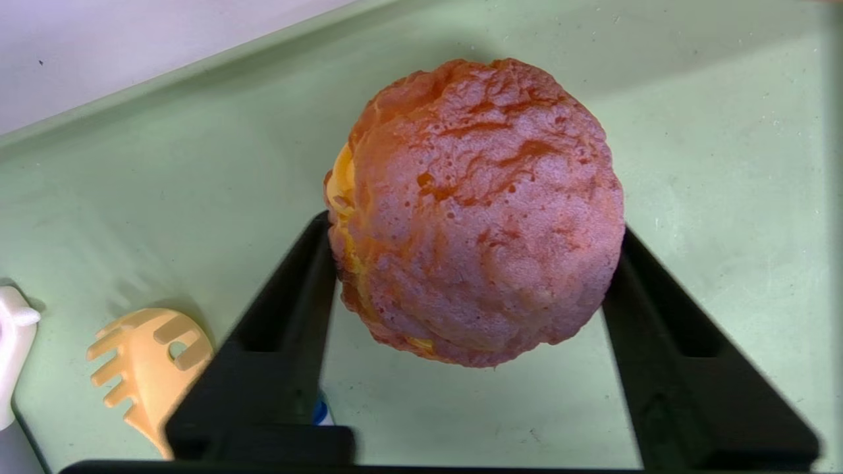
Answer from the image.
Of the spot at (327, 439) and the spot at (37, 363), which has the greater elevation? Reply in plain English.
The spot at (327, 439) is higher.
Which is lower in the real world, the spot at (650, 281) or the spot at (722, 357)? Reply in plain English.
The spot at (650, 281) is lower.
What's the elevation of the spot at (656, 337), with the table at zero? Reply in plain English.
Its height is 60 mm.
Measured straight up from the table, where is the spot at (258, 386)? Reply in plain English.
It's 76 mm up.
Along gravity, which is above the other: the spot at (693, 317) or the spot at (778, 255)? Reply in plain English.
The spot at (693, 317) is higher.
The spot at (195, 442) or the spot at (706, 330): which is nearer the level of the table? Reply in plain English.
It's the spot at (706, 330).
